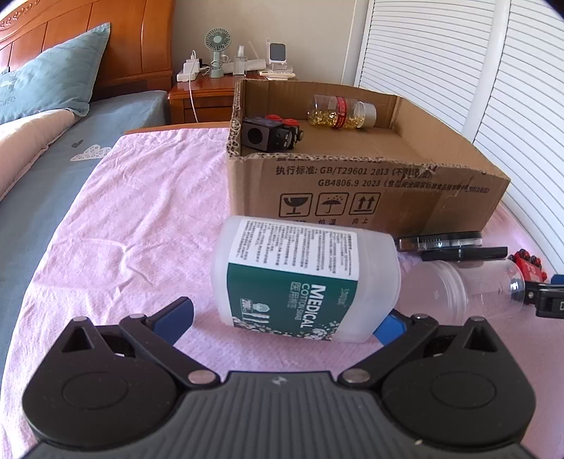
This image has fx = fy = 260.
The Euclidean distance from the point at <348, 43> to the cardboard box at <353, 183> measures 1.266 m.
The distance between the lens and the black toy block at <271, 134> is 0.245 m.
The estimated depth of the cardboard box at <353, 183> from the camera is 0.158 m.
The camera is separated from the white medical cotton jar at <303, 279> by 0.102 m.
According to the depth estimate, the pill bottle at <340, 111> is 0.319 m from the camera.
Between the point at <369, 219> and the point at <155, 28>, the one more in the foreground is the point at <369, 219>.
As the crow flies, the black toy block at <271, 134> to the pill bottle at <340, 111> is 0.135 m.
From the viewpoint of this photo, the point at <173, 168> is 0.267 m away.
